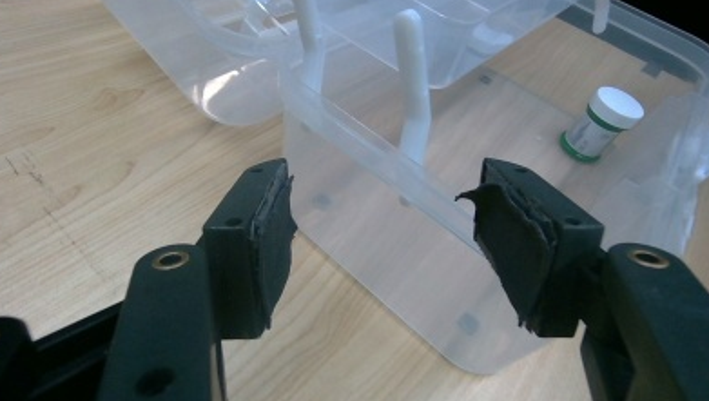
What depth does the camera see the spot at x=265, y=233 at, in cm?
It's about 8.3 cm away.
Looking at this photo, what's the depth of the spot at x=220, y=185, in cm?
The depth is 26.0 cm.
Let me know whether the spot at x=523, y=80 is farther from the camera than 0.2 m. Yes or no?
yes
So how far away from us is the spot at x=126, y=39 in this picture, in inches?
Maybe 13.3 in.
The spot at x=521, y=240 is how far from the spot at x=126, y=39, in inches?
About 14.8 in, straight-line.
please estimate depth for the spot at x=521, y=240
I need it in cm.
Maybe 8.8 cm.
